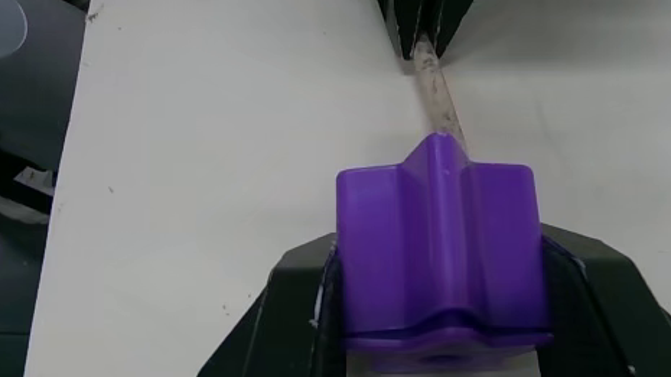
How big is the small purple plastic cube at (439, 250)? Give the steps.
True size ≈ 3.5 cm
Edges: (427, 135), (452, 365)
Apparent size = √((452 - 427)² + (365 - 135)²) = 231 px
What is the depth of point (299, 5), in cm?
13.6
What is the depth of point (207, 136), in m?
0.120
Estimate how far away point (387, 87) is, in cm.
12.6
